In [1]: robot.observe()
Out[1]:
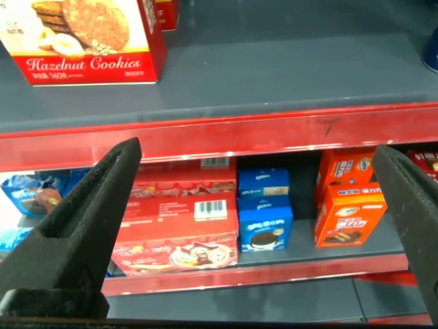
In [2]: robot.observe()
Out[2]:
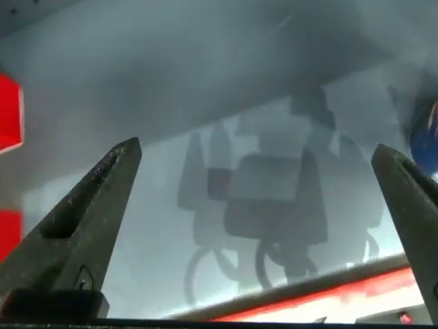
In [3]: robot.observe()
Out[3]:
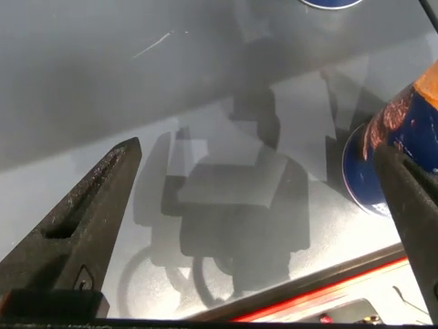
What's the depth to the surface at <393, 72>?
19.4 cm.
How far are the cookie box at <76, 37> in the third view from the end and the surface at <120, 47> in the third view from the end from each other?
4.1 cm.
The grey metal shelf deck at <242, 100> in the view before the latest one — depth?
22.3 cm.
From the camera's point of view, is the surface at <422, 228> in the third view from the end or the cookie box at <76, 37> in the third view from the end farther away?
The cookie box at <76, 37> in the third view from the end.
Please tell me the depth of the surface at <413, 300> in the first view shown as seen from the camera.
85.8 cm.
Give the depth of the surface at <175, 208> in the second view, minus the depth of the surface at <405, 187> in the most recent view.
11.9 cm.
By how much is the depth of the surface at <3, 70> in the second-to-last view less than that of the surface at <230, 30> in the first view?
10.7 cm.
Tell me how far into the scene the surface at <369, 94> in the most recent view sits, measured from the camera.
19.3 cm.
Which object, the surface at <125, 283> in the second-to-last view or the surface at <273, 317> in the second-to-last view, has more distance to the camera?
The surface at <125, 283> in the second-to-last view.
